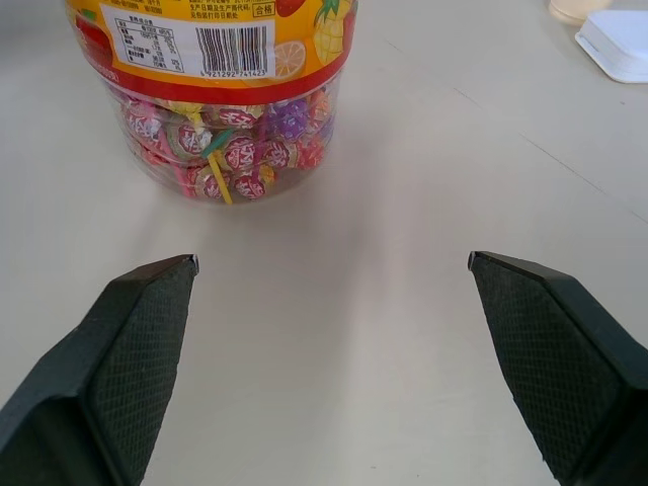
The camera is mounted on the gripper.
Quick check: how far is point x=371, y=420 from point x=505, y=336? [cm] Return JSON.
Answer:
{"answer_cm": 8.6}
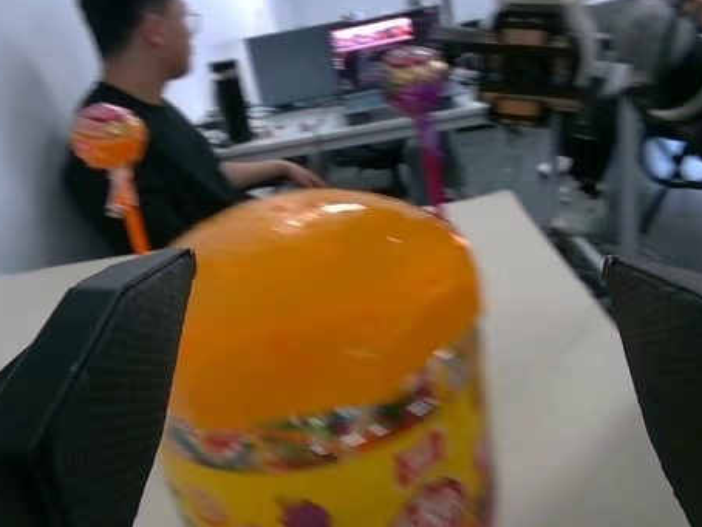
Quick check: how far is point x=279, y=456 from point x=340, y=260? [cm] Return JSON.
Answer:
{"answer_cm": 6.5}
